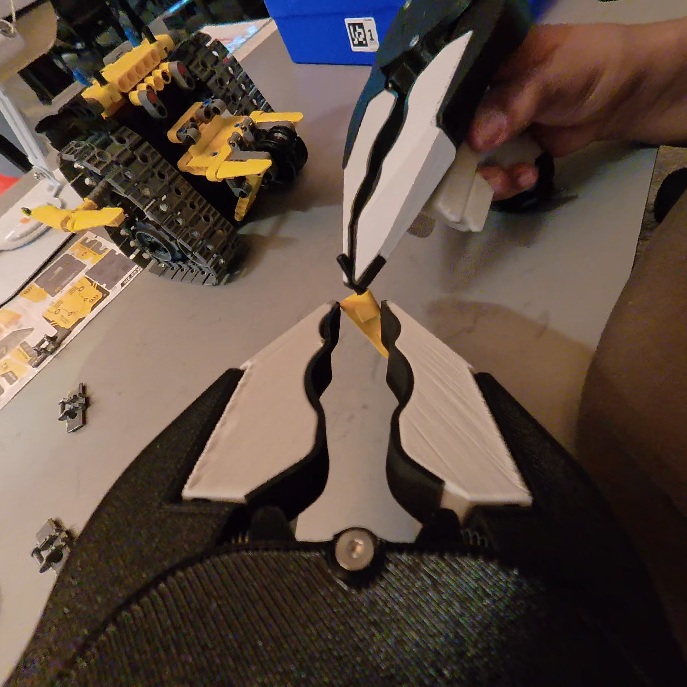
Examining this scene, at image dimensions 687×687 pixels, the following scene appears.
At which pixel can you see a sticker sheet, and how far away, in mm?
(28, 328), 321 mm

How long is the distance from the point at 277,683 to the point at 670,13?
1.684ft

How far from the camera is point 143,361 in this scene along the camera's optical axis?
0.846ft

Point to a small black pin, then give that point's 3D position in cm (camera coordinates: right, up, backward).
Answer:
[356, 285], at (0.6, 2.6, -14.7)

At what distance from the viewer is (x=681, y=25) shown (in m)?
0.159

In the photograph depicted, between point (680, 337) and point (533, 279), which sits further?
point (533, 279)

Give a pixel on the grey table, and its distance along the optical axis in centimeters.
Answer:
(221, 350), 24.0 centimeters

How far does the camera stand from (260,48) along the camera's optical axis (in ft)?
1.702

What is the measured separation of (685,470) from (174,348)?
0.282 meters

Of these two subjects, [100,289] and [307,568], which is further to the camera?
[100,289]

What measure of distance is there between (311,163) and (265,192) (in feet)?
0.173

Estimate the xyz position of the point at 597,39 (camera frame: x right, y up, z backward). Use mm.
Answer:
(124, 148, -153)

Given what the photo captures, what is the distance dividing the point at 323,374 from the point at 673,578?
0.131m

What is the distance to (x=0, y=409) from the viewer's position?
10.87 inches

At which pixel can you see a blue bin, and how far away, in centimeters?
(333, 1), 34.9 centimeters

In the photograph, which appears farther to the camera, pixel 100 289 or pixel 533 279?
pixel 100 289

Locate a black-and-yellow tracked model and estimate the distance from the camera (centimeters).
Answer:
[170, 157], 23.8 centimeters

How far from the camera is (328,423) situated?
19.1cm

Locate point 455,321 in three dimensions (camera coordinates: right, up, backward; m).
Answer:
(0.069, 0.013, -0.198)

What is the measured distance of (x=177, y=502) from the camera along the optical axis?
0.065 meters

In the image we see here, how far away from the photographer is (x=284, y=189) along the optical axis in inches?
12.43

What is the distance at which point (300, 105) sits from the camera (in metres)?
0.391
